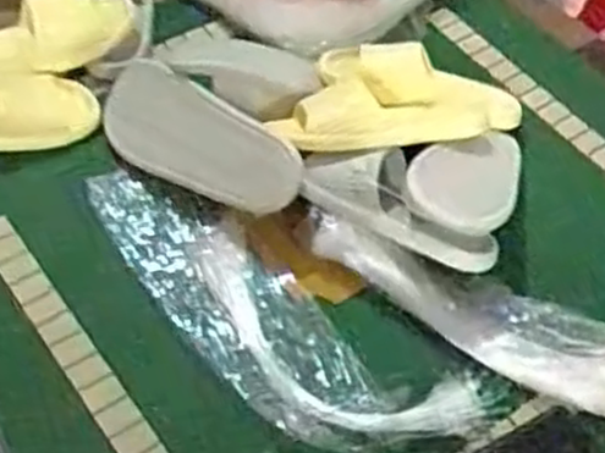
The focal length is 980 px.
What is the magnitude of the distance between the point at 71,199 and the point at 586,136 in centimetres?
60.1

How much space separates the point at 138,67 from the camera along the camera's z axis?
1.092 metres

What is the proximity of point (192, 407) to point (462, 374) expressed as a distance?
0.264 meters

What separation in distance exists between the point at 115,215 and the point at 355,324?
28.0 centimetres

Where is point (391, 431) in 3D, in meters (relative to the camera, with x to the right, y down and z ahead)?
(0.084, 0.193, 0.916)

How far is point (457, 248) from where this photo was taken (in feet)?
3.285

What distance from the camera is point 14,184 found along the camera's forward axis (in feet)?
3.507

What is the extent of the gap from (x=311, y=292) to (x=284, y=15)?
1.354 ft

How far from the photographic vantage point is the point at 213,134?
1.069m

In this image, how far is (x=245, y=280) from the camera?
0.998 metres

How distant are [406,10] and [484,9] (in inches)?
3.87

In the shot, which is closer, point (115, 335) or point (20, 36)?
point (115, 335)

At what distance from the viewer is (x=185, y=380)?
94.8 cm

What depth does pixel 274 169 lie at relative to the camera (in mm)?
1044

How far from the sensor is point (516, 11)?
4.081 feet

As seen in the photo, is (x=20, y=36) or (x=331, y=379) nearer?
(x=331, y=379)

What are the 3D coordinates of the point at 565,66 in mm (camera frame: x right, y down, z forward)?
(333, -203, 1243)

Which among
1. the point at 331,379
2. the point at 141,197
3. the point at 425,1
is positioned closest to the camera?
the point at 331,379

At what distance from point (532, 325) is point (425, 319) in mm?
106

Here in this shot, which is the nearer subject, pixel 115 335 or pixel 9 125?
pixel 115 335

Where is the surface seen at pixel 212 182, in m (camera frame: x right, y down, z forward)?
(-0.098, -0.048, 1.064)

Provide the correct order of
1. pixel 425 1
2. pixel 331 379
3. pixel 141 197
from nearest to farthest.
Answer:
1. pixel 331 379
2. pixel 141 197
3. pixel 425 1

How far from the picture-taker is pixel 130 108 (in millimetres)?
1096
